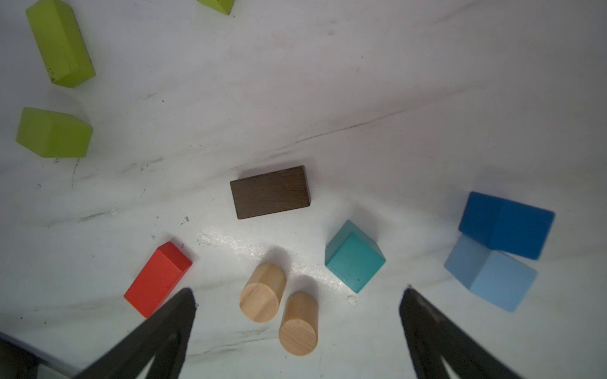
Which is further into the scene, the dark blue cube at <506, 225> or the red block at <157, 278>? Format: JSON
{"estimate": "red block"}
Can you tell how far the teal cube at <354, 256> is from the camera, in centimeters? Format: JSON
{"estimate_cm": 14.5}
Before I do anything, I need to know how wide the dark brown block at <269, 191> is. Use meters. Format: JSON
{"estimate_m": 0.030}
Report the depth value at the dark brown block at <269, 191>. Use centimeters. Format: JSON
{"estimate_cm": 16.5}
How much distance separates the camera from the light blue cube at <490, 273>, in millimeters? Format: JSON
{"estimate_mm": 133}
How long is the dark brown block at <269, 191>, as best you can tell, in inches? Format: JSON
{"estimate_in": 2.4}
